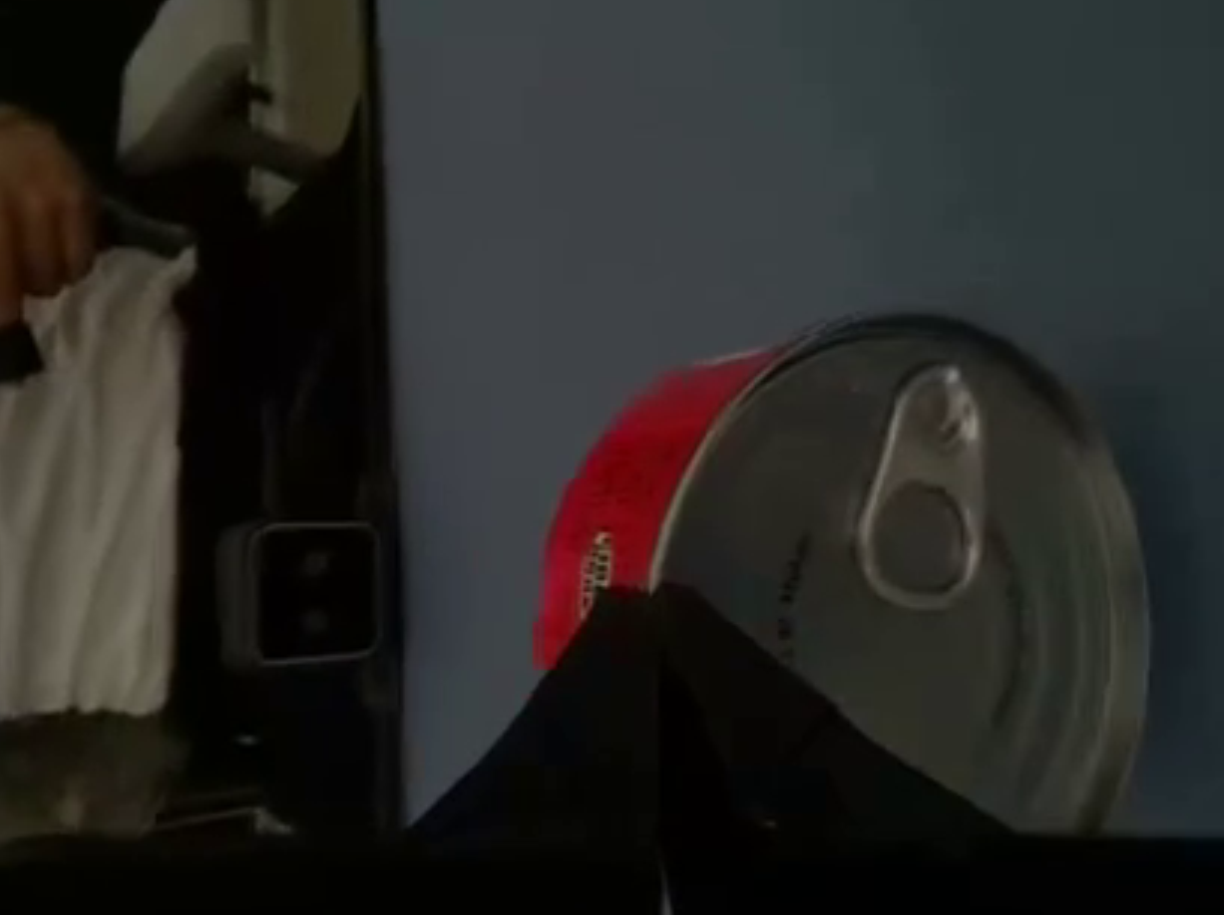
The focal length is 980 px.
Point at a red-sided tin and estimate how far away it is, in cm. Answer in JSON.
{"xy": [854, 476], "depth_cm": 12.1}
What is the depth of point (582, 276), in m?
0.26
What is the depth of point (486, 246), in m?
0.29
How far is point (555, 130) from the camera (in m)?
0.27
